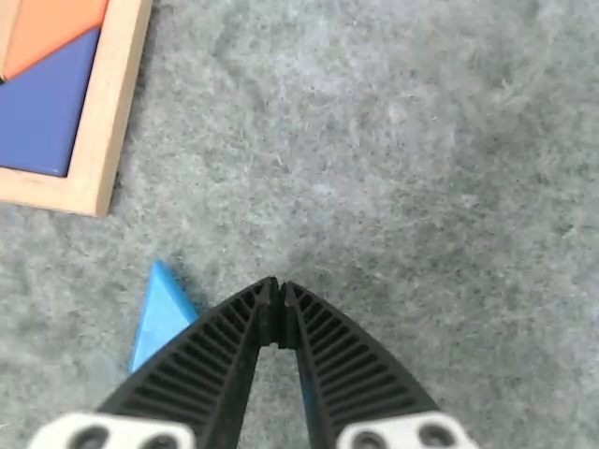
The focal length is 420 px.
Query: What's the z-distance of the spot at pixel (496, 210) from the camera?
A. 143 mm
B. 78 mm
Result: A
Query: Let me check the distance from the light blue triangle at (161, 314) to the spot at pixel (136, 314). In millimeters, please.
Result: 17 mm
Query: Need the farther of the spot at pixel (197, 325) and the light blue triangle at (161, 314) from the camera.
A. the spot at pixel (197, 325)
B. the light blue triangle at (161, 314)
Result: B
Query: How far is the spot at pixel (67, 30) from me, looking through this camera?
A. 422 mm
B. 242 mm
C. 139 mm
D. 80 mm
Result: C
Query: How far away from the viewer does the spot at pixel (65, 40) sit?
A. 32 mm
B. 290 mm
C. 139 mm
D. 67 mm
Result: C
